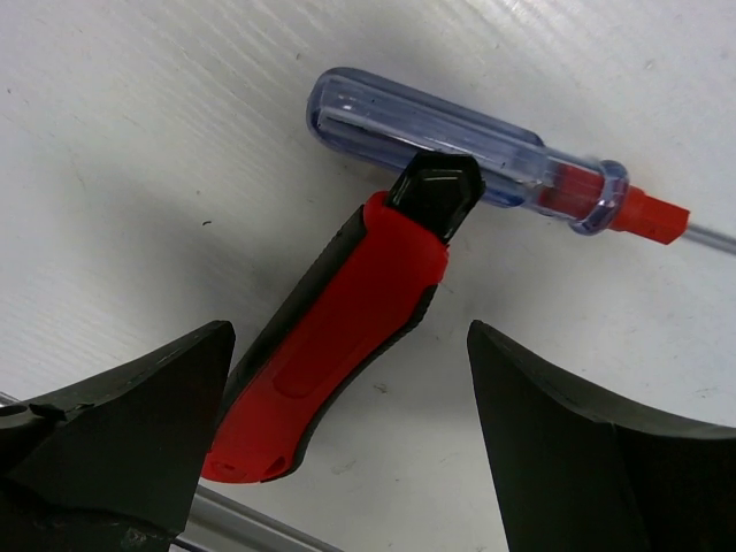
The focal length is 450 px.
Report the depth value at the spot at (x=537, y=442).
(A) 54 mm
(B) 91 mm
B

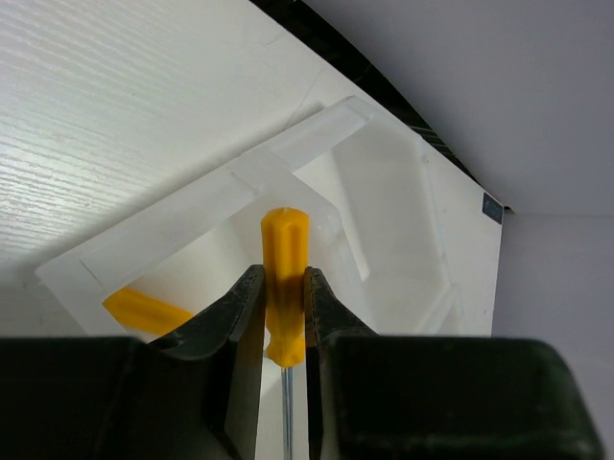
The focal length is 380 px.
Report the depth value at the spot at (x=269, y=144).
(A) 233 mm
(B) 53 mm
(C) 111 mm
A

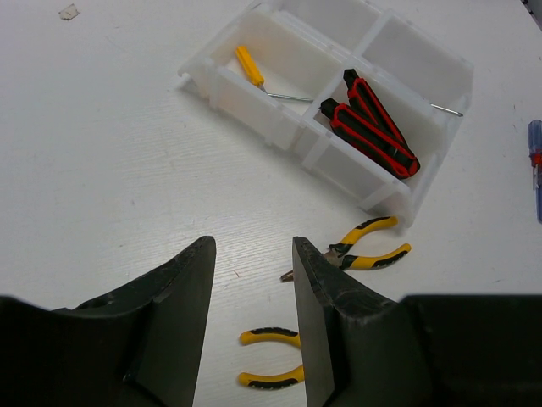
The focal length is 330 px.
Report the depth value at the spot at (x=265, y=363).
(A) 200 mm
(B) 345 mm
B

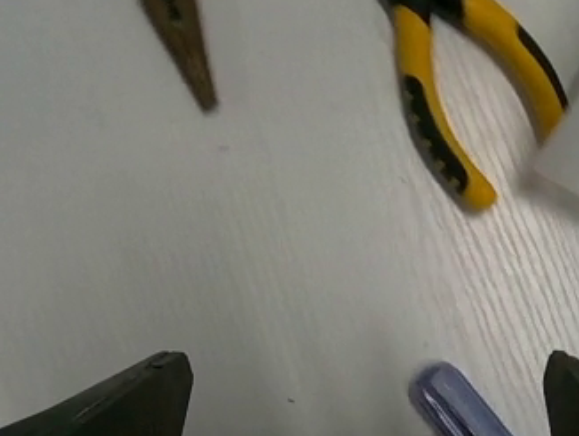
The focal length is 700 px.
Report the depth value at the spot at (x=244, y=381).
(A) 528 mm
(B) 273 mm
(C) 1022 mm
B

